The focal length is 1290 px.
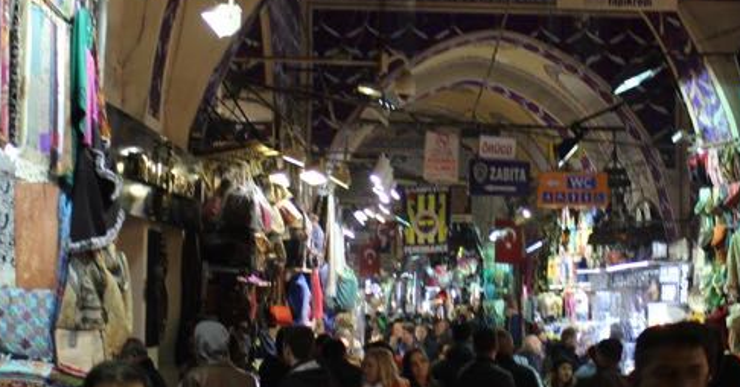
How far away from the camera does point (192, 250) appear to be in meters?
11.1

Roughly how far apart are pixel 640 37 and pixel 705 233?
173 inches

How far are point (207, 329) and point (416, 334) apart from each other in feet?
46.3

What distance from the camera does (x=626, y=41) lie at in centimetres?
1823

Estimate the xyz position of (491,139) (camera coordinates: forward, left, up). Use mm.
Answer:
(19036, -1793, 800)

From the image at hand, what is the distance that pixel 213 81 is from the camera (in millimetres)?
11322

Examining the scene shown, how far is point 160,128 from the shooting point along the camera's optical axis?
10426 millimetres

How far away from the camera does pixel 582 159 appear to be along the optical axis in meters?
24.8

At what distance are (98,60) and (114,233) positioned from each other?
1026 millimetres

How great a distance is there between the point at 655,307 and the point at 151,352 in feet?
29.0

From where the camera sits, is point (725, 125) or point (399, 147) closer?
point (725, 125)

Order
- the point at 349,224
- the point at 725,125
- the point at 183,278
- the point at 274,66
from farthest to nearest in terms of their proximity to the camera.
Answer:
the point at 349,224 > the point at 274,66 > the point at 725,125 > the point at 183,278

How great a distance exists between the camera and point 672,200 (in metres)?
18.3

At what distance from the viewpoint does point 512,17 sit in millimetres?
18702

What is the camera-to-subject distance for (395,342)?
17.7 m

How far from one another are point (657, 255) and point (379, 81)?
4681 mm

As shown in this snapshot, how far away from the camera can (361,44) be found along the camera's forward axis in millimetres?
18589

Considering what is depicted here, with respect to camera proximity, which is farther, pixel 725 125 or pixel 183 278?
pixel 725 125

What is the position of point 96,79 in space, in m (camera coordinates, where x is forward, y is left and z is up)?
(7.49, 1.58, 0.66)

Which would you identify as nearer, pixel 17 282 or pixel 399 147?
pixel 17 282

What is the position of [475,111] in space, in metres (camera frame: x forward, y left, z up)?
(30.35, -2.50, 1.92)

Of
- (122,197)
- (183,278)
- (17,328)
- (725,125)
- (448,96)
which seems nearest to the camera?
(17,328)

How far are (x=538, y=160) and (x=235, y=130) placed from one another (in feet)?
59.2
